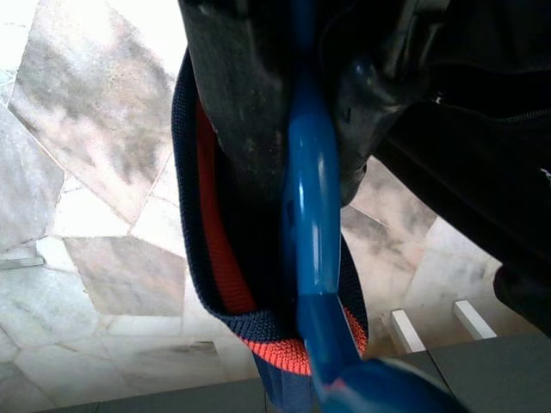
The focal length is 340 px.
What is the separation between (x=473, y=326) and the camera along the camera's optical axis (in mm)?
988

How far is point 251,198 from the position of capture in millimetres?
79

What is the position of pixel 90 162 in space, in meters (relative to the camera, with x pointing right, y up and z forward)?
(-0.425, 0.111, 0.784)

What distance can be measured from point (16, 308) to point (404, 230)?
1.116 meters

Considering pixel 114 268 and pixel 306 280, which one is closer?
pixel 306 280

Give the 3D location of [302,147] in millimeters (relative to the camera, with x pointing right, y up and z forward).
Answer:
(5, 11, 59)

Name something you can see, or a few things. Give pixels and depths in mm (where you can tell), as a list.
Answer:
- orange-lined collar (225, 285): 74 mm
- blue hanger (310, 224)

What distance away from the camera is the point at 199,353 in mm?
1108

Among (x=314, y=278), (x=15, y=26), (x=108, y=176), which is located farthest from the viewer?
(x=108, y=176)

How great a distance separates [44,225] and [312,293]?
983 mm

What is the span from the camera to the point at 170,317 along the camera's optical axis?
1025 millimetres

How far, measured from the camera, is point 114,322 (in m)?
1.017

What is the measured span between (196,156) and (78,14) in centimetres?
75.6

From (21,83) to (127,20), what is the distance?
0.858ft

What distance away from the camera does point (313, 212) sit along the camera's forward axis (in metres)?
0.061

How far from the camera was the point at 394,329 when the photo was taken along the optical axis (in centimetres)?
107.2

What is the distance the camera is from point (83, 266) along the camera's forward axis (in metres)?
0.918

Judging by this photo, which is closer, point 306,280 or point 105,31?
point 306,280
